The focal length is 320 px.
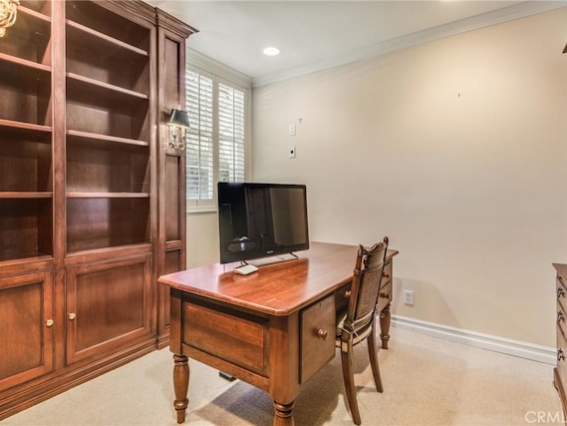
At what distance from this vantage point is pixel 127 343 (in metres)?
2.47

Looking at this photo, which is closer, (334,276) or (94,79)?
(334,276)

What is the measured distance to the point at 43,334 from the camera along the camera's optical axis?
2.02m

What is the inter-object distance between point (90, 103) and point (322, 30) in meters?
2.04

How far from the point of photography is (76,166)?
2.41m

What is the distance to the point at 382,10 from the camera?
2.57m

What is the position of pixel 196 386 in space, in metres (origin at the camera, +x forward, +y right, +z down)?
(2.16, -0.58, 1.16)

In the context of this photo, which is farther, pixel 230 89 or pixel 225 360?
pixel 230 89

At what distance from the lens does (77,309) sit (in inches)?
86.1

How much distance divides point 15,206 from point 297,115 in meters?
2.76

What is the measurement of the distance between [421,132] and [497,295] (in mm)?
1557

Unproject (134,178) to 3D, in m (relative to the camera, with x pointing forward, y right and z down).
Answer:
(2.70, -1.25, -0.29)

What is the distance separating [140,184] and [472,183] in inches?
111

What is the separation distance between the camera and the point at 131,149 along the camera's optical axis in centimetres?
268

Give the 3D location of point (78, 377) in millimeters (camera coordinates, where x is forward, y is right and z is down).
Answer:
(2173, -1384, 1108)

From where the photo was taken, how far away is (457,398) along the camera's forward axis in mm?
2030

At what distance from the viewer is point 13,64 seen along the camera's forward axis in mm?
1924

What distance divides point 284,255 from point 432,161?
1661 mm

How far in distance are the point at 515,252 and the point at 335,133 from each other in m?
1.98

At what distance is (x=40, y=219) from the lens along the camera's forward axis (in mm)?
2178

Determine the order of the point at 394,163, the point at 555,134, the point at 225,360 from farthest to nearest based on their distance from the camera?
the point at 394,163 → the point at 555,134 → the point at 225,360

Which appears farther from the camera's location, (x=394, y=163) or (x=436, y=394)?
(x=394, y=163)

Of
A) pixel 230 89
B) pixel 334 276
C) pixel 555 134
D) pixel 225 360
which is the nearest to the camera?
pixel 225 360
